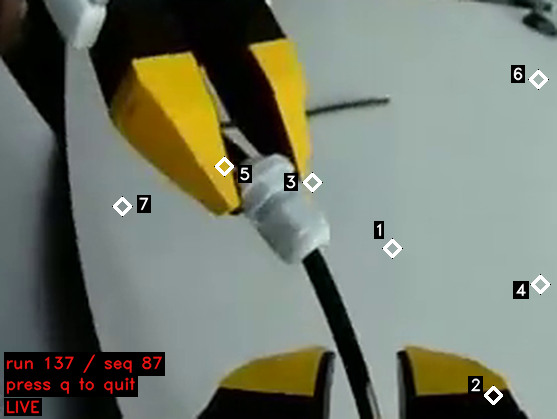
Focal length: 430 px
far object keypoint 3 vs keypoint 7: keypoint 3
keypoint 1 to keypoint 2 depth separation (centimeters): 25
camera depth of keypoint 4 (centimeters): 32
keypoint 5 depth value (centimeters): 11
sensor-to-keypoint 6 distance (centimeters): 60
